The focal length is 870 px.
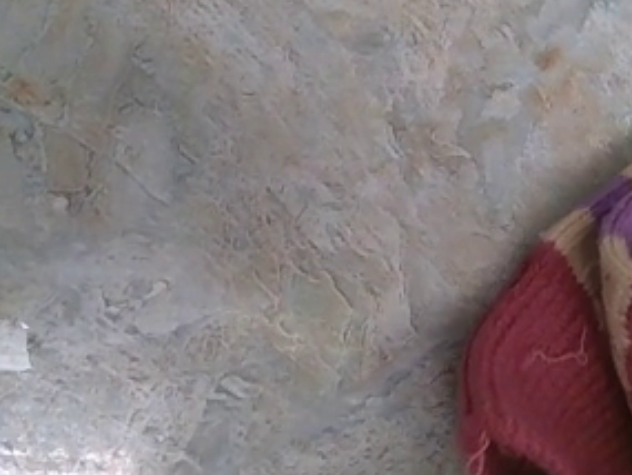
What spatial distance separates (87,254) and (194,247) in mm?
16

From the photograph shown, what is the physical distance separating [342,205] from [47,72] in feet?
0.170

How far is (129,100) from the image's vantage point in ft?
0.412

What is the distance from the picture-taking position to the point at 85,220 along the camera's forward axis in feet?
0.415

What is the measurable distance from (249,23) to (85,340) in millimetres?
54

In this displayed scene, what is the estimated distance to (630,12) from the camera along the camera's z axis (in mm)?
163

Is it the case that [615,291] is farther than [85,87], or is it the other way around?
[615,291]

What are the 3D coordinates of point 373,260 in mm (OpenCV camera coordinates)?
(10, 4, 150)

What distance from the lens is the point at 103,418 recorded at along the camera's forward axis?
0.443 ft

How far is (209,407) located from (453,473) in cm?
5.4

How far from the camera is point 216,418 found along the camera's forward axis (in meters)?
0.144

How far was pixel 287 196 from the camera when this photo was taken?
140 millimetres

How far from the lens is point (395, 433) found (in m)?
0.161

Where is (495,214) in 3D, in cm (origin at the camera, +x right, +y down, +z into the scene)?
(3.3, -0.4, 15.9)

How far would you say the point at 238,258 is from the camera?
0.455 feet

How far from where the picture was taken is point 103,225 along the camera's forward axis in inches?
5.03

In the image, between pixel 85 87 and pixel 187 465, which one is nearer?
pixel 85 87

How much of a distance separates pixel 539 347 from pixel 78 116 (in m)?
0.090

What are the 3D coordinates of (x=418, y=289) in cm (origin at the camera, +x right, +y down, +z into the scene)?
(1.8, 0.9, 15.6)

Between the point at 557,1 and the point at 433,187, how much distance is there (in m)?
0.040
